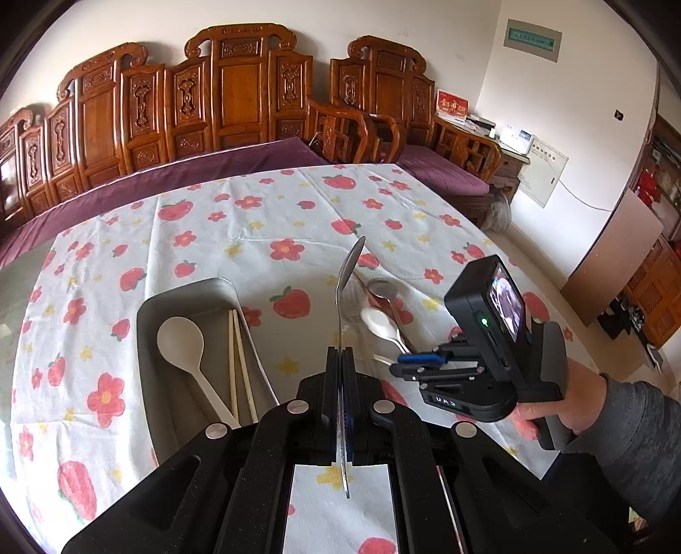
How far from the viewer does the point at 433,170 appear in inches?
40.02

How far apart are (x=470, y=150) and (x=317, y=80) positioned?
0.89 metres

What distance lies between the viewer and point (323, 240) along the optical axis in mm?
429

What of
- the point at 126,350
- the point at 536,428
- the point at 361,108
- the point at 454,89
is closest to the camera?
the point at 536,428

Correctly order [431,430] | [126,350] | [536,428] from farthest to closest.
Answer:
[126,350] → [536,428] → [431,430]

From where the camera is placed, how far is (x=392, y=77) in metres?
1.08

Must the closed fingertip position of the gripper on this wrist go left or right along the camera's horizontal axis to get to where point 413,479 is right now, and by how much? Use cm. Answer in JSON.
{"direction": "right", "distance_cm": 1.8}

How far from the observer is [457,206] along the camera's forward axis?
3.481 feet

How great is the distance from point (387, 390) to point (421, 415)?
49mm

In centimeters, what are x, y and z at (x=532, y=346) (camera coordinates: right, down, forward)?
(15.1, 4.4, 16.2)

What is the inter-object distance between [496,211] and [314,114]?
1.32 m

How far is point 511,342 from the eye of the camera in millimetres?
145

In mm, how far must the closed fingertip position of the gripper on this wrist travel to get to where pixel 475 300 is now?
92

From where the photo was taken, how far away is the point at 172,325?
0.811 ft

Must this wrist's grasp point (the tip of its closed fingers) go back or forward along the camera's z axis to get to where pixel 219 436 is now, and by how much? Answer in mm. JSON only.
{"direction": "back", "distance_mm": 68}

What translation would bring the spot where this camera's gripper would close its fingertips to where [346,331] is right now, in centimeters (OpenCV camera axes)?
(0.8, 1.5, 18.6)

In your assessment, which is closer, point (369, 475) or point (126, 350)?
point (369, 475)

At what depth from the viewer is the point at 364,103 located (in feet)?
3.71

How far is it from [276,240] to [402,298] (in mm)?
220

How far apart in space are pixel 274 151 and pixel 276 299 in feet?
2.88

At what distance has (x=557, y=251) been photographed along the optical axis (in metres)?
1.30

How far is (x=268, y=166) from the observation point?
85.2 centimetres

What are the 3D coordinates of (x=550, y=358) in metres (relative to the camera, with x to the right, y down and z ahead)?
(0.162, 0.052, 0.147)

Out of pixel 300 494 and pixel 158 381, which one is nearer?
pixel 300 494

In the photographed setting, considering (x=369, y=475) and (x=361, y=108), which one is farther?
(x=361, y=108)

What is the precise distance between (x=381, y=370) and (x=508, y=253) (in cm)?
162.9

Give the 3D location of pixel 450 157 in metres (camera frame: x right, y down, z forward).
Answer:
(0.644, -0.776, 1.297)
